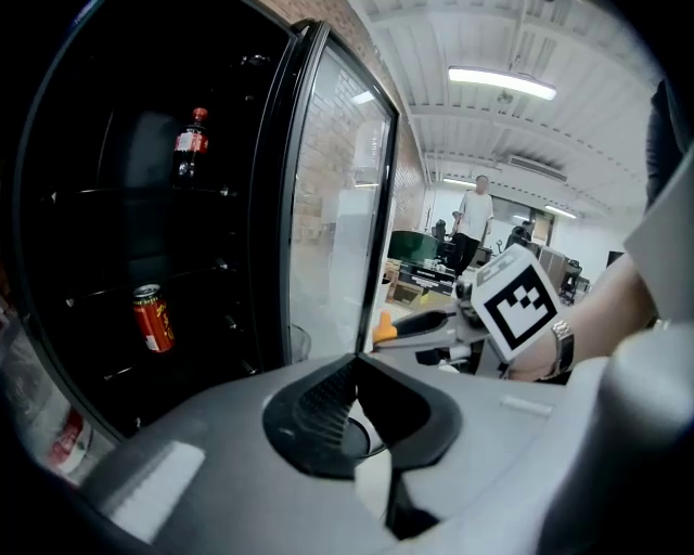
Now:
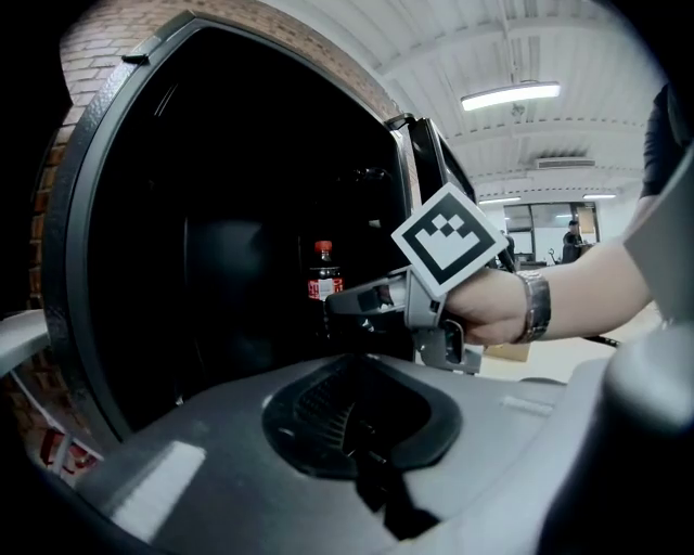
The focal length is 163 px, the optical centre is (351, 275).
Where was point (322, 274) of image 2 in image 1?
[187, 131]
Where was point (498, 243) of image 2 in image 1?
moved
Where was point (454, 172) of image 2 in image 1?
[363, 79]
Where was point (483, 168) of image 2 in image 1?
[456, 146]
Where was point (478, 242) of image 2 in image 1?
moved
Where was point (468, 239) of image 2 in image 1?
moved
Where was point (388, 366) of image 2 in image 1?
on the gripper
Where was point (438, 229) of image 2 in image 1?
moved
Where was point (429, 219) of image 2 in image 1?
moved
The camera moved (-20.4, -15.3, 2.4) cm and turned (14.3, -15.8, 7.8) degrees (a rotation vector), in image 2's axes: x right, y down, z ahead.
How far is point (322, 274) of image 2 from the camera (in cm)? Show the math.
Match in image 1: (187, 131)
Lens distortion: too large to triangulate
Estimated depth ≈ 24.5 cm
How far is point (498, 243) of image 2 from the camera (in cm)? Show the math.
Match in image 1: it moved, so can't triangulate
Estimated depth ≈ 8.9 cm
